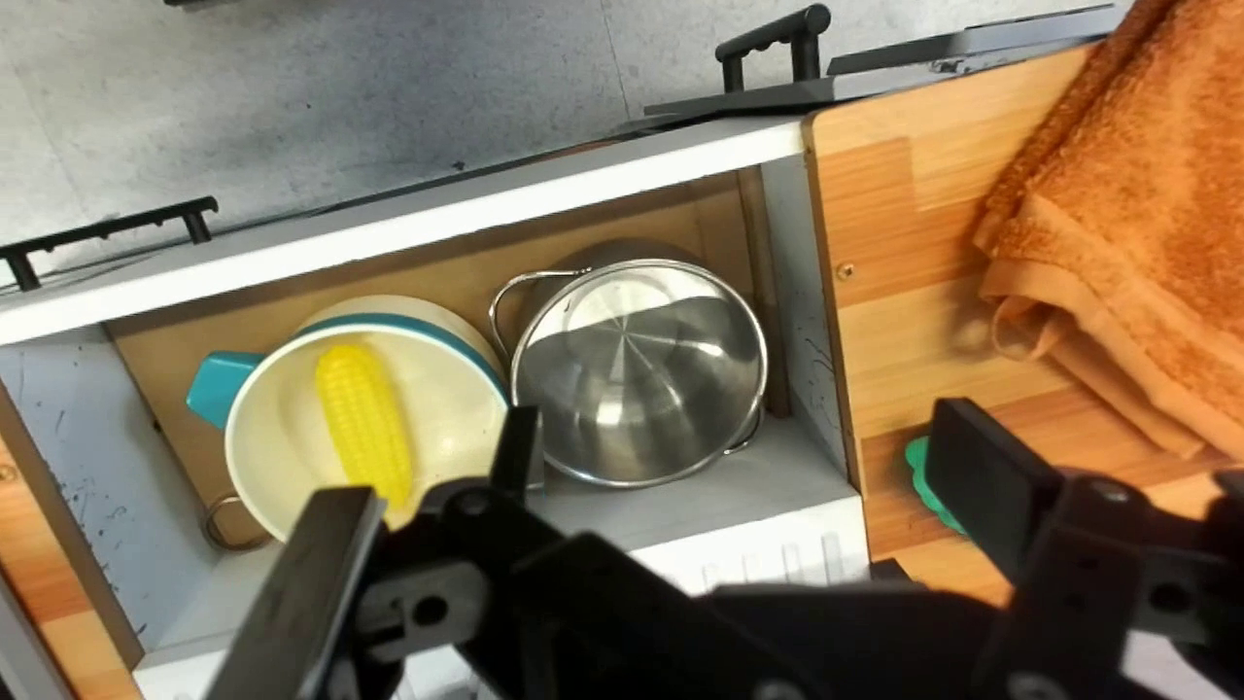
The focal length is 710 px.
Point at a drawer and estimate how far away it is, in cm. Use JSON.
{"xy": [114, 538], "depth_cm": 31.6}
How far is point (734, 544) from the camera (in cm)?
31.7
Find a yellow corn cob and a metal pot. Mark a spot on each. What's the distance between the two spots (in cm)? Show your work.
Yellow corn cob: pixel (352, 377), depth: about 33.9 cm
Metal pot: pixel (641, 356), depth: about 36.2 cm
Difference in the image plane: about 13.9 cm
Depth difference = 36.2 - 33.9 = 2.3 cm
Straight-line distance = sqrt(difference in the image plane^2 + depth difference^2) = sqrt(13.9^2 + 2.3^2) = 14.1 cm
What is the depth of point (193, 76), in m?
0.744
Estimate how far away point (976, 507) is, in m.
0.133
